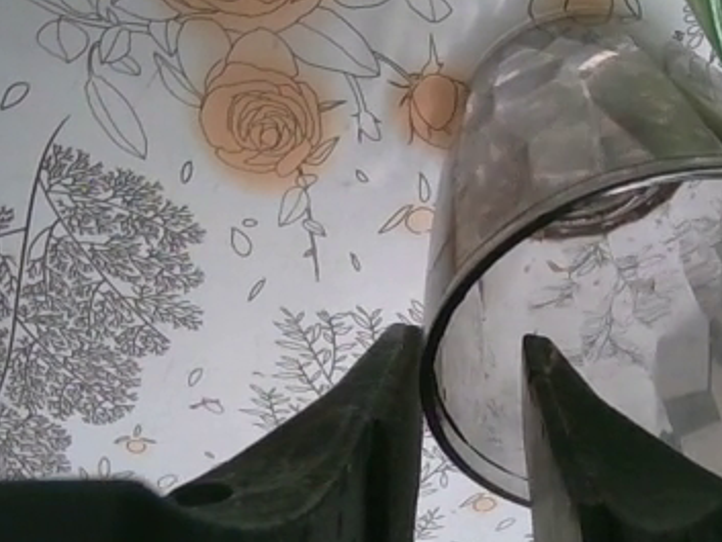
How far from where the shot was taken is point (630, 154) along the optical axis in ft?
0.34

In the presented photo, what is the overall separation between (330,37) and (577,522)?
121mm

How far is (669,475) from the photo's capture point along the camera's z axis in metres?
0.08

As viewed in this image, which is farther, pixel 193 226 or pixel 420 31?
pixel 193 226

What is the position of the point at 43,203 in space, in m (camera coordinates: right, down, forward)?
(-0.072, -0.016, 0.192)

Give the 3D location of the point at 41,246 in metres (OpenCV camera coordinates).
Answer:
(-0.075, -0.006, 0.200)

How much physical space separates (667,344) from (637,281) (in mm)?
20

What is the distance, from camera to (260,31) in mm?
165

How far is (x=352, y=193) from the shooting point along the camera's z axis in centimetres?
18.9

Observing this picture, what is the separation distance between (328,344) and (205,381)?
3.7cm

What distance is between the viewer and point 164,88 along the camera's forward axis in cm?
17.3

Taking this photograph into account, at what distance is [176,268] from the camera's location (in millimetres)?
204

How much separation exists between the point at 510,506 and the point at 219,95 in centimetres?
16.9

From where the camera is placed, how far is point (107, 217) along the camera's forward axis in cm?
19.4

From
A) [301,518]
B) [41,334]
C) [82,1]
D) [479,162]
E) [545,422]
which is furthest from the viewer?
[41,334]

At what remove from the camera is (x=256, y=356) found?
0.22 metres

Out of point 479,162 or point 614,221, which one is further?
point 614,221

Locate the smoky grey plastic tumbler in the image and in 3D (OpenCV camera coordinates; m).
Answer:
[675, 305], at (0.068, 0.008, 0.166)
